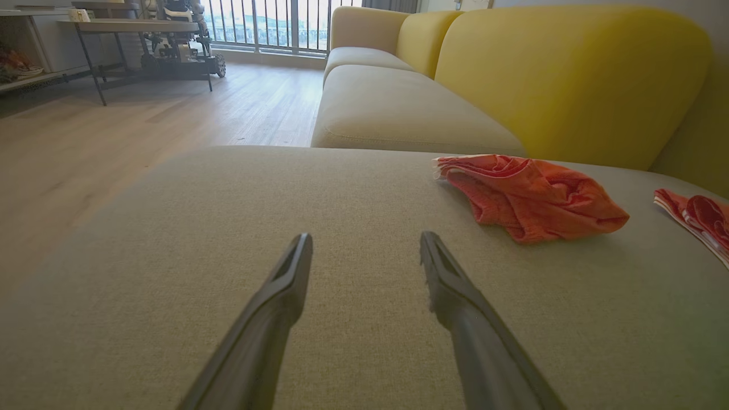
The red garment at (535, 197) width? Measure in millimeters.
87 mm.
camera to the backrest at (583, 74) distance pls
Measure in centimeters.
61 cm.
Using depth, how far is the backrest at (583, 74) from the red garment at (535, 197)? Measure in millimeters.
544 mm.
